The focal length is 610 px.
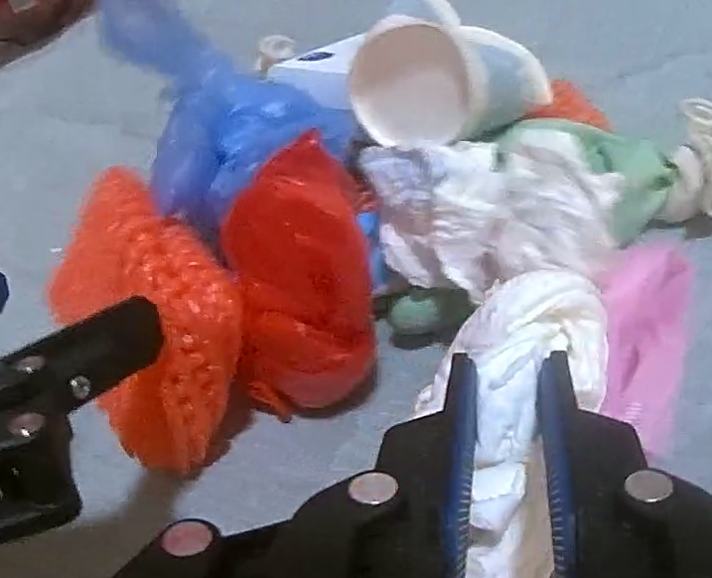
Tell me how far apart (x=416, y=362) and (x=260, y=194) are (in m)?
0.079

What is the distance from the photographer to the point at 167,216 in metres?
0.193

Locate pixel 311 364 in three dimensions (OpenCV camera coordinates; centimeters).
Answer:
(-1.3, 2.2, 17.7)

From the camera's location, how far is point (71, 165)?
0.378 metres

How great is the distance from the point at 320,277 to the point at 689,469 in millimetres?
115

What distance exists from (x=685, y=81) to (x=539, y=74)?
10.4cm

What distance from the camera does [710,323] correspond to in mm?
177

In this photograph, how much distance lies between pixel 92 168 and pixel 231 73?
20.2 cm

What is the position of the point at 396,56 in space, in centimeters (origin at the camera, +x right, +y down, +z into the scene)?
(1.2, -8.3, 20.7)

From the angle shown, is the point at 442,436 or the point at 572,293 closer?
the point at 442,436

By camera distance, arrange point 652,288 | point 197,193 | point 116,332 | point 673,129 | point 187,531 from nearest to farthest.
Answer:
point 187,531, point 116,332, point 652,288, point 197,193, point 673,129

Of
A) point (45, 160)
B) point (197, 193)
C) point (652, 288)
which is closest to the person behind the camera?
point (652, 288)

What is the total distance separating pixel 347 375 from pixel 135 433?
0.229ft

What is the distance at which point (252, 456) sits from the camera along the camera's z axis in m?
0.195

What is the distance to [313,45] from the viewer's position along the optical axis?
41.2cm

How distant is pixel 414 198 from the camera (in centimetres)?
17.2

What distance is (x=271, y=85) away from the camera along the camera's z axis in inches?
8.19

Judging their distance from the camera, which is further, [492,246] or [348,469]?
[348,469]

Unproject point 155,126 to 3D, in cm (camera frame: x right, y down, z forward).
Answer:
(-13.7, -10.2, 38.2)

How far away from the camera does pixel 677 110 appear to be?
26.1cm

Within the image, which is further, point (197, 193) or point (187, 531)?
point (197, 193)

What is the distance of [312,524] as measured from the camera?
77 mm

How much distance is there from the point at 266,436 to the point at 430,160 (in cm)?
10.4
